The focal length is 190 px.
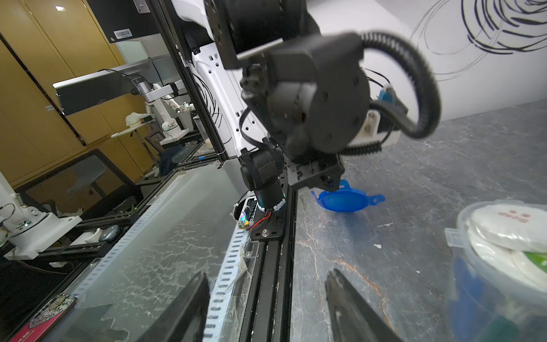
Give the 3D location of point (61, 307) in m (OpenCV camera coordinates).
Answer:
(-0.426, 0.265, 0.394)

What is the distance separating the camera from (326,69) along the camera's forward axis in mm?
117

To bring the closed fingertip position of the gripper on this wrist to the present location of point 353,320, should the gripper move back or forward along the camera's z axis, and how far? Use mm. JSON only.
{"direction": "back", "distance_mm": 28}

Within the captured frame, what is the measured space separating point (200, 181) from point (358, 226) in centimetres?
54.1

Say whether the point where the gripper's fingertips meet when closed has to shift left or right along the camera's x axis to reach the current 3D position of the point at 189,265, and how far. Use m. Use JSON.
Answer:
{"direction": "left", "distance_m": 0.162}

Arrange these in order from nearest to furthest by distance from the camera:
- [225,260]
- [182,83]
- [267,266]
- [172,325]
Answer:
[172,325] < [267,266] < [225,260] < [182,83]

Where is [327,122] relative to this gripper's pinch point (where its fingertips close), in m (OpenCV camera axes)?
(0.041, -0.082, 0.037)

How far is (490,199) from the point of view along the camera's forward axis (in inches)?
12.14

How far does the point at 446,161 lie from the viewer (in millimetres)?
404

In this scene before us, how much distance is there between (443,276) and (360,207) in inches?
5.26

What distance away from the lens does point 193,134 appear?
1.251 m

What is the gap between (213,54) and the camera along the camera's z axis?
336mm

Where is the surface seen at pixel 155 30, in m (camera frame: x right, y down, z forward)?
(-0.410, -0.477, 0.696)

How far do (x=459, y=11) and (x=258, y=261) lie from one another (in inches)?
28.69

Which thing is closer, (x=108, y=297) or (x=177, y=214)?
(x=108, y=297)

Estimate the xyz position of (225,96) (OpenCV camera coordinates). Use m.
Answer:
(-0.075, -0.122, 0.340)

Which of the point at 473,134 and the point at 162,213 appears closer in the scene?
the point at 473,134

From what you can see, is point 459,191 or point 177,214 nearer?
point 459,191

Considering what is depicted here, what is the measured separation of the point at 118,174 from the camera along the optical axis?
1357 millimetres

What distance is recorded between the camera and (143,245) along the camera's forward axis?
19.37 inches

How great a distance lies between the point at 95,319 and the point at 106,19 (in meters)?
0.768

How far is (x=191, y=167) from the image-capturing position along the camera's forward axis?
0.830m

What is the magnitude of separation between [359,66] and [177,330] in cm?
15.8

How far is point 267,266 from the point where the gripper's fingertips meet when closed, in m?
0.263

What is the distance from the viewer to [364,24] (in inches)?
20.25

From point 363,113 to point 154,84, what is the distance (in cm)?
79.1

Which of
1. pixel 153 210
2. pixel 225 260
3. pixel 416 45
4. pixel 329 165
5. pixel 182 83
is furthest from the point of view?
pixel 182 83
